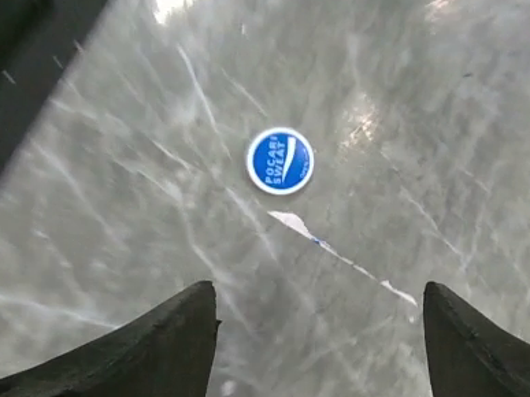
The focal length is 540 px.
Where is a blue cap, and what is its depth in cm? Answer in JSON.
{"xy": [281, 160], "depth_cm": 23.1}
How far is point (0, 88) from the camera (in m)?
0.225
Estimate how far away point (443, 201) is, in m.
0.262
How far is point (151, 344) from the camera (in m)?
0.099
